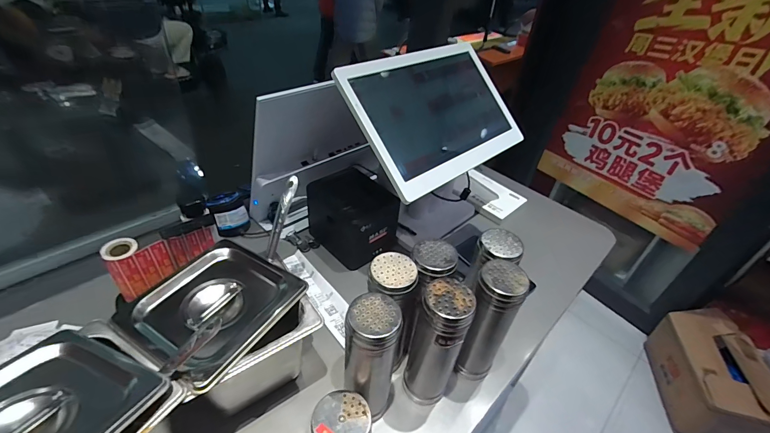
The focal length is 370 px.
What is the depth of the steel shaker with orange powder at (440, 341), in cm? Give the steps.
Opposite edges: (454, 279), (421, 404)
True size ≈ 17.3 cm
Size in the image = √((454 - 421)² + (404 - 279)²) = 129 px
Distance from the camera = focal length × true size / size in the image = 370 × 17.3 / 129 = 49.6 cm
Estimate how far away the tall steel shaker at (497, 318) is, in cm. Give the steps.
Opposite edges: (514, 263), (457, 372)
True size ≈ 17.6 cm
Size in the image = √((514 - 457)² + (372 - 263)²) = 123 px
Distance from the camera = focal length × true size / size in the image = 370 × 17.6 / 123 = 52.9 cm
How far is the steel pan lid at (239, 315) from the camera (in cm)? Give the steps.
Opposite edges: (152, 362), (263, 257)
True size ≈ 19.3 cm
Size in the image = √((263 - 152)² + (362 - 257)²) = 153 px
Distance from the camera = focal length × true size / size in the image = 370 × 19.3 / 153 = 46.7 cm
